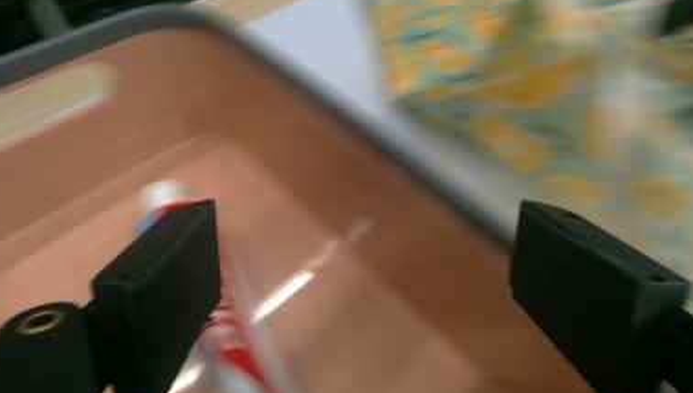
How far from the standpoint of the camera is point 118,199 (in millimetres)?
233

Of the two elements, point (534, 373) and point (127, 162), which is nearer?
point (534, 373)

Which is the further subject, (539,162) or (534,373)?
(539,162)

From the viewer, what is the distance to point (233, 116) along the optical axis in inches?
9.67

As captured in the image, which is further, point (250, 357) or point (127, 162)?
point (127, 162)

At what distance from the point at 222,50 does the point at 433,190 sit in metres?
0.137

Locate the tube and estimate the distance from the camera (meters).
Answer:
(224, 342), 0.173 meters

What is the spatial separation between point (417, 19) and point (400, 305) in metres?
0.262

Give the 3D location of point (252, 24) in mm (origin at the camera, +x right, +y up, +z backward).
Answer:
(-83, 151, -346)

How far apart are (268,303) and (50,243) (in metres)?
0.128

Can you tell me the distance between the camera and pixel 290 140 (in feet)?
0.687

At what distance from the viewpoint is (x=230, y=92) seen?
0.231 meters

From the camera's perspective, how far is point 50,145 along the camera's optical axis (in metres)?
0.200

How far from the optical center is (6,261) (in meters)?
0.206

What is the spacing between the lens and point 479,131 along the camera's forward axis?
27.2 cm

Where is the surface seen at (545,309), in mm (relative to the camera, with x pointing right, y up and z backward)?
(43, -24, -88)

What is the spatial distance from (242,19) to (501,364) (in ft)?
1.090

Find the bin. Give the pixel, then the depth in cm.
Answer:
[303,125], 19.3 cm

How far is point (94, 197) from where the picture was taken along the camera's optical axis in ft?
0.757
